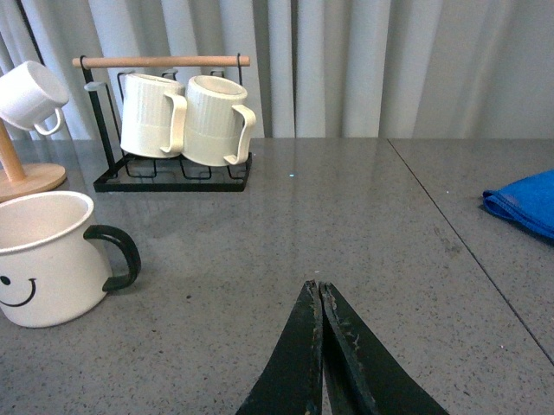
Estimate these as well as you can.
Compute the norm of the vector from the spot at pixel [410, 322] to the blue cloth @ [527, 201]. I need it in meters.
0.237 m
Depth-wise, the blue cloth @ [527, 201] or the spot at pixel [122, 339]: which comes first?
The spot at pixel [122, 339]
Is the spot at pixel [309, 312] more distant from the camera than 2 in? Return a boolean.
True
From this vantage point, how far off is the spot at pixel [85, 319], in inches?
11.6 in
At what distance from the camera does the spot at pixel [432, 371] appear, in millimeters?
247 mm
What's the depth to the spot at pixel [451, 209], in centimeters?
45.1 cm
